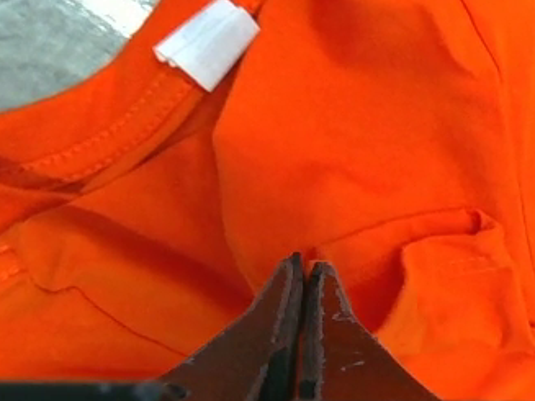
Query: Distance between the white neck label at (208, 38) and the orange fabric at (470, 99) please
Result: 10.2 centimeters
Query: Let's figure out how wide the white neck label is.
Result: 1.9 centimeters
Query: Which of these two is further from the camera: the orange fabric, the white neck label?
Result: the orange fabric
